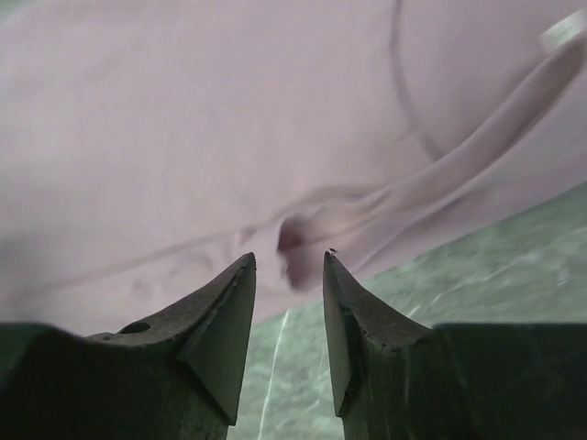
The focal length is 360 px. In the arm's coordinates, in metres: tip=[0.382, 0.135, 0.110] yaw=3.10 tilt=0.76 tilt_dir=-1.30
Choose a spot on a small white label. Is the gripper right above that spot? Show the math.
Small white label: at (553, 37)
Where the gripper would land: (334, 223)
Gap right in the image ≈ 0.118 m
Gap up in the image ≈ 0.106 m
Image right, in the arm's axes = (cos(yaw), sin(yaw)) = (cos(3.10), sin(3.10)) = (-0.999, 0.042)
Image up, in the arm's axes = (-sin(yaw), cos(yaw)) = (-0.042, -0.999)
Move = gap right × image right + gap up × image up = 0.118 × (-0.999, 0.042) + 0.106 × (-0.042, -0.999) = (-0.122, -0.101) m
New position = tip + move = (0.382, 0.135) + (-0.122, -0.101) = (0.260, 0.034) m
Length of the move = √((-0.122)² + (-0.101)²) = 0.158 m
Lined up (within 0.02 m)? 0.158 ≥ 0.02, so no
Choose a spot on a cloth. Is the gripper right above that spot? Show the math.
Cloth: at (182, 137)
Where the gripper would land: (334, 223)
Gap right in the image ≈ -0.111 m
Gap up in the image ≈ 0.058 m
Image right, in the arm's axes = (cos(yaw), sin(yaw)) = (cos(3.10), sin(3.10)) = (-0.999, 0.042)
Image up, in the arm's axes = (-sin(yaw), cos(yaw)) = (-0.042, -0.999)
Move = gap right × image right + gap up × image up = -0.111 × (-0.999, 0.042) + 0.058 × (-0.042, -0.999) = (0.108, -0.063) m
New position = tip + move = (0.382, 0.135) + (0.108, -0.063) = (0.490, 0.072) m
Length of the move = √(0.108² + (-0.063)²) = 0.125 m
Lined up (within 0.02 m)? 0.125 ≥ 0.02, so no
